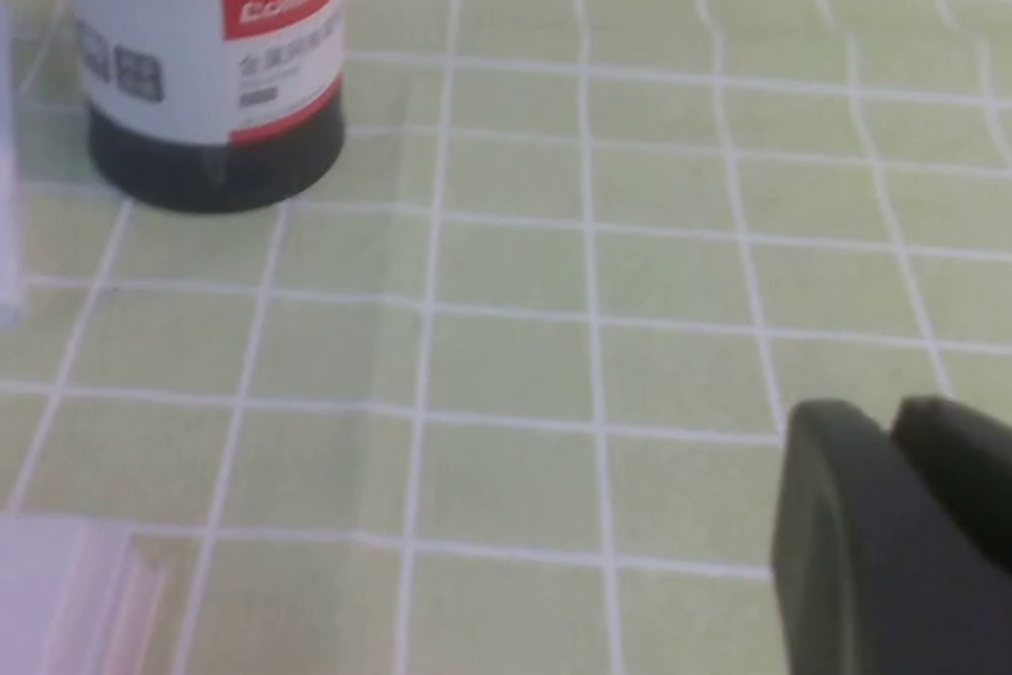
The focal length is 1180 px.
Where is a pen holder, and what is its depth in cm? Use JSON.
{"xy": [206, 4], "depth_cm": 31.3}
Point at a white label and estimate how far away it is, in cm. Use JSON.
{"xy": [196, 65], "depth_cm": 32.6}
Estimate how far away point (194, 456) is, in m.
0.297
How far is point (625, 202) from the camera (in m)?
0.375
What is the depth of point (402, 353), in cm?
32.5
